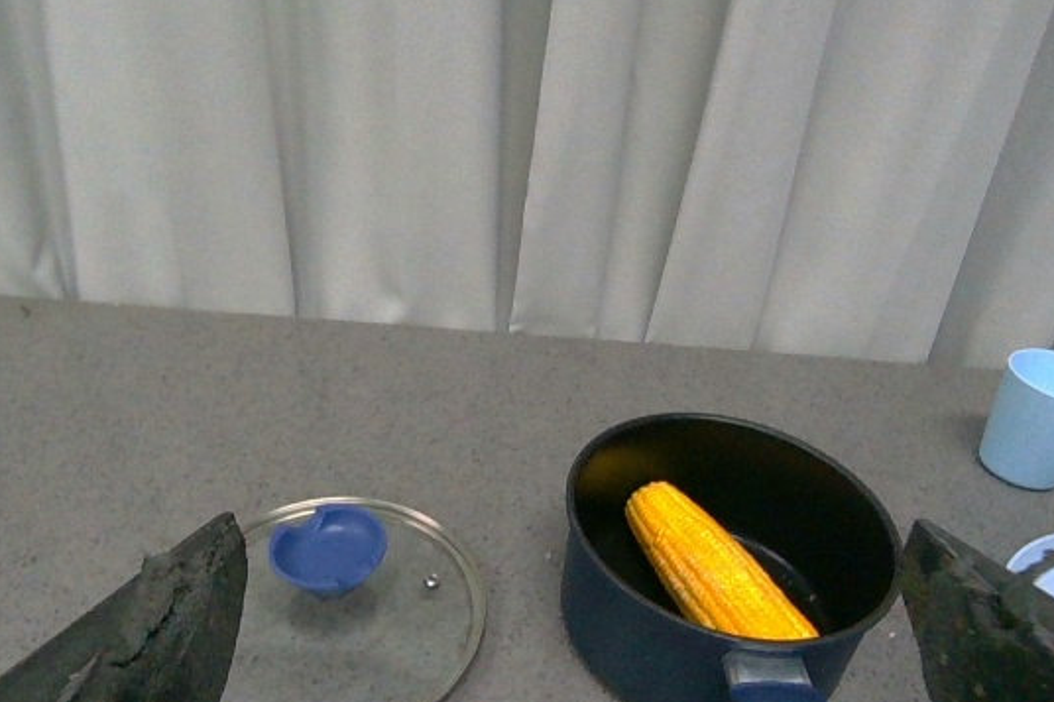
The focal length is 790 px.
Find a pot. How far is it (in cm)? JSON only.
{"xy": [799, 512], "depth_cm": 45.8}
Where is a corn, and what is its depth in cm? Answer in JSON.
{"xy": [716, 583], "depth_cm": 39.6}
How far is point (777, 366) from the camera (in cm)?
70.9
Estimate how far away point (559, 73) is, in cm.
57.8
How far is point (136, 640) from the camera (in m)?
0.074
